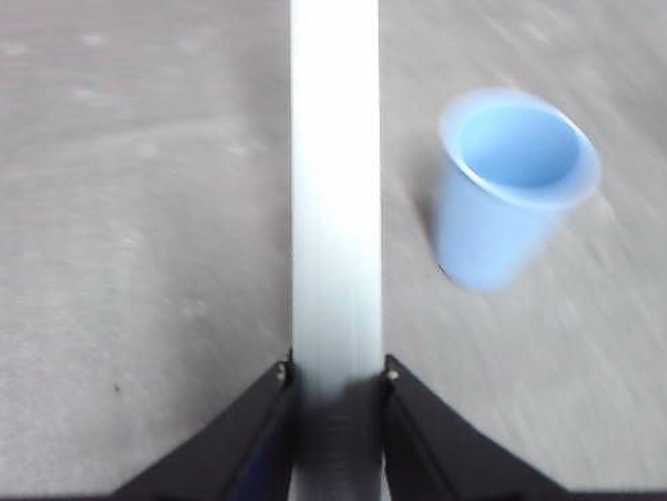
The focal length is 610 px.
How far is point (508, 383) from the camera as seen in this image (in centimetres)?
38.4

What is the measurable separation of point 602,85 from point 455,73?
0.138 m

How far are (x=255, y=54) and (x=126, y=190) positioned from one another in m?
0.187

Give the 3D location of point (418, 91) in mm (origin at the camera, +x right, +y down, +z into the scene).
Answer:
(75, -141, 544)

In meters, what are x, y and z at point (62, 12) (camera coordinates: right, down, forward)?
(-0.245, -0.216, 0.563)

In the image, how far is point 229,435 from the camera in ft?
0.311

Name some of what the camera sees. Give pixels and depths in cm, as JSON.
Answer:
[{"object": "cup brush", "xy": [334, 171], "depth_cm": 11.4}]

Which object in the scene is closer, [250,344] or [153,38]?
[250,344]

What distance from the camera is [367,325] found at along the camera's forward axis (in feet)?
0.381

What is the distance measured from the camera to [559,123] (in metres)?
0.376

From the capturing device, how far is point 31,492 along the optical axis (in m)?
0.325

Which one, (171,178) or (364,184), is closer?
(364,184)

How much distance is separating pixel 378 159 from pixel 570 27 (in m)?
0.590

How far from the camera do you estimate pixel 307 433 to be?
0.384 feet

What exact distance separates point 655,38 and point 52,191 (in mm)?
581

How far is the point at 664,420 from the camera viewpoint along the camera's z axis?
1.247 feet

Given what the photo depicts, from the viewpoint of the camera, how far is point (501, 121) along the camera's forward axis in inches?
14.95

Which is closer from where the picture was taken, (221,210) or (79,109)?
(221,210)
